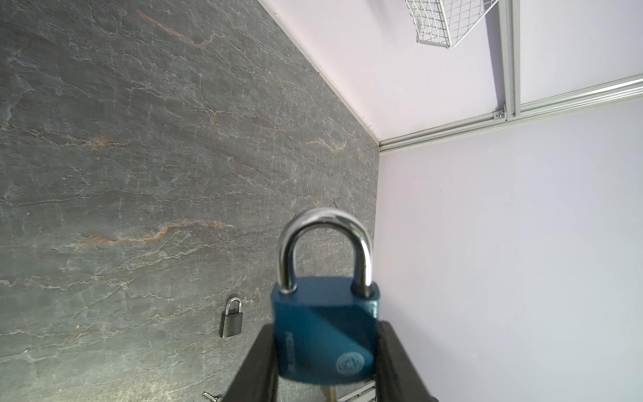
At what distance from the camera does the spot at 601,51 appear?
0.500 m
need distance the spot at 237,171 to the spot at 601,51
0.771 m
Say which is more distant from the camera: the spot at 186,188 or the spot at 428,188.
the spot at 428,188
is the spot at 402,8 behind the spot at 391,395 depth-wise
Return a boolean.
true
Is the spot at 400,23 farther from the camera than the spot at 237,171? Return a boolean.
true
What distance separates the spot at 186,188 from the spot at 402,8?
0.518 m
